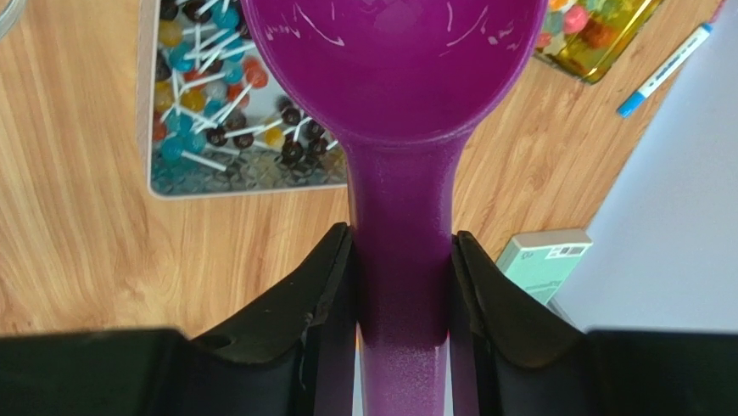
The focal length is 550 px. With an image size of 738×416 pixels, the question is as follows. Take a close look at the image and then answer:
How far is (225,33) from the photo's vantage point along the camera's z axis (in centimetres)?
31.6

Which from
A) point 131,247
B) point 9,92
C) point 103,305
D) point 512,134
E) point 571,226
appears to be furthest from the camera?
point 571,226

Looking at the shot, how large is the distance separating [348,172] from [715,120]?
1.967ft

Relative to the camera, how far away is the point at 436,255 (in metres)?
0.12

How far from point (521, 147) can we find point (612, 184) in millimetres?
208

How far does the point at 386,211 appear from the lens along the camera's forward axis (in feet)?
0.37

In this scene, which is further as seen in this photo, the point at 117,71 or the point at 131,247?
the point at 131,247

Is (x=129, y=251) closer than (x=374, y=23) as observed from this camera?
No

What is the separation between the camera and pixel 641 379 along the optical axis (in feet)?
0.11

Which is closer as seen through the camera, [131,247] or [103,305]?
[131,247]

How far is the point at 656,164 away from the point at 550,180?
15.1 cm

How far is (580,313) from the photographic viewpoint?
0.78 meters

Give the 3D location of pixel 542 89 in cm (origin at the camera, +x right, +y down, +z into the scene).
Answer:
(16.2, -11.0, 49.1)

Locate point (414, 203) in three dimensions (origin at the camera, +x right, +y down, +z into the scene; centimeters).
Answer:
(1.0, -0.1, 11.2)

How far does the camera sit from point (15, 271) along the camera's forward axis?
1.282 feet

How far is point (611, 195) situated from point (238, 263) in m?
0.48

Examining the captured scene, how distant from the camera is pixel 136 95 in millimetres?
333

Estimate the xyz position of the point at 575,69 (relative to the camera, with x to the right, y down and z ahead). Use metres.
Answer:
(0.170, -0.113, 0.430)

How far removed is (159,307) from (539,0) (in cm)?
44.6

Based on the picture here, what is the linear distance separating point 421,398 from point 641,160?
62.4 centimetres

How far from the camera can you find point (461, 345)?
9.2 centimetres

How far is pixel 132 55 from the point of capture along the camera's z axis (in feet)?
1.05

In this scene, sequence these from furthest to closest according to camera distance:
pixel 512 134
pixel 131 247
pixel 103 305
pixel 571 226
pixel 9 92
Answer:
pixel 571 226, pixel 512 134, pixel 103 305, pixel 131 247, pixel 9 92
